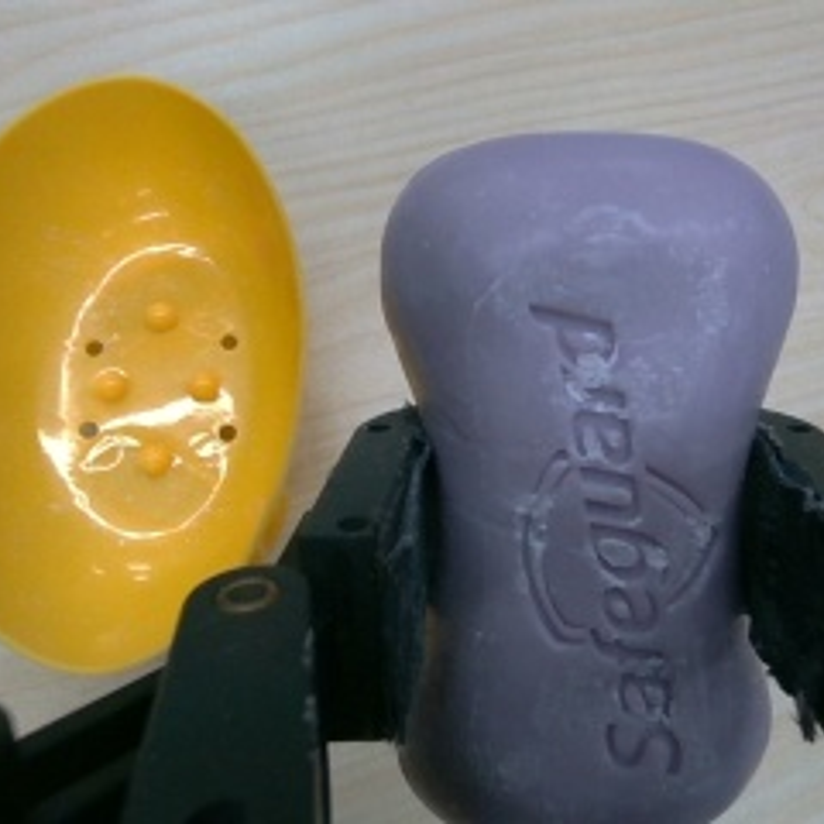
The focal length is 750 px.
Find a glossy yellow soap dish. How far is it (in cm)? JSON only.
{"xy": [104, 334], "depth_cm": 17.8}
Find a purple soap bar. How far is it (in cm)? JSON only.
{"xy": [588, 248], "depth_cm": 7.7}
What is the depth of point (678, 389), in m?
0.079
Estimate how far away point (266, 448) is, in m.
0.169
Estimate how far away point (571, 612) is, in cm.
8.0
